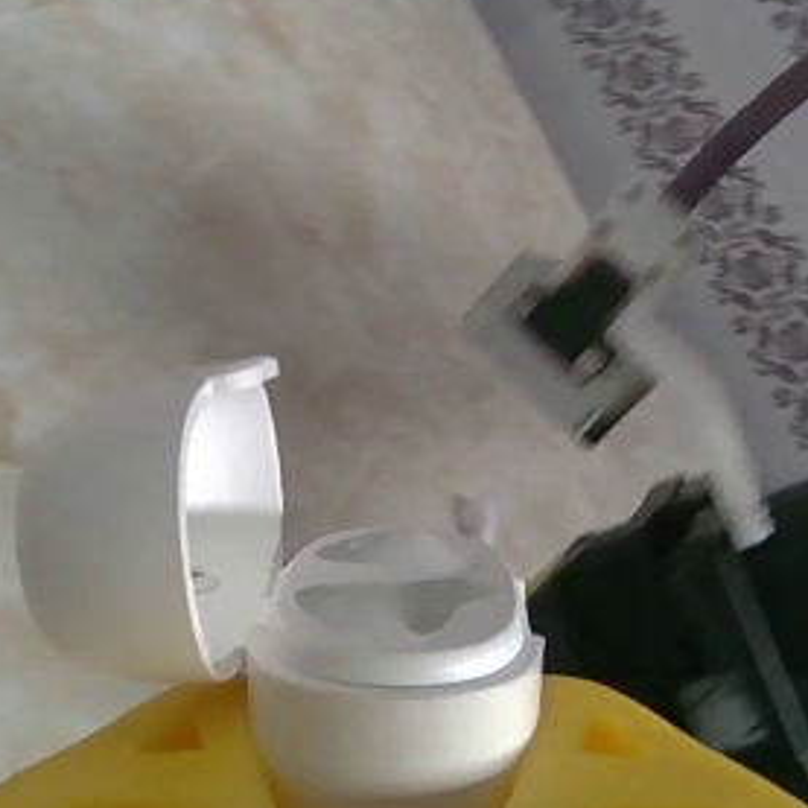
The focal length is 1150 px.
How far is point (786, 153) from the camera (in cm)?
82.2
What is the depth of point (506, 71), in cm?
85.1
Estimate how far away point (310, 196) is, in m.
0.495
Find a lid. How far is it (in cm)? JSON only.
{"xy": [147, 511], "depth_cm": 7.6}
